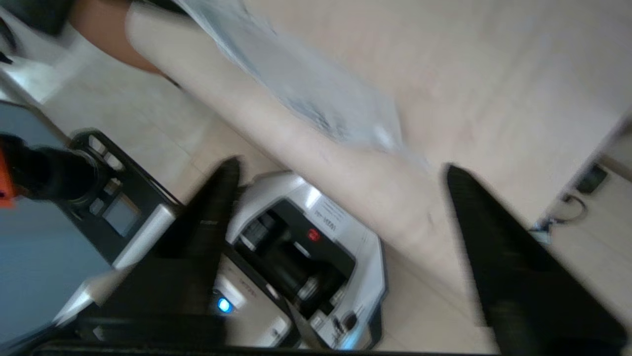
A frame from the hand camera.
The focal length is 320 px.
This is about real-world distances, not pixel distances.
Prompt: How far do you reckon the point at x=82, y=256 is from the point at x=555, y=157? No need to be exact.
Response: Best guess: 133 cm.

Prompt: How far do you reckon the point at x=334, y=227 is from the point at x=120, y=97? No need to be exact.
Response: Best guess: 120 cm.

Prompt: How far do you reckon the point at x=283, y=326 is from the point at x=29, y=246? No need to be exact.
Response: Best guess: 88 cm.

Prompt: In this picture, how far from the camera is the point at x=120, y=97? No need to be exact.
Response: Depth: 141 cm.

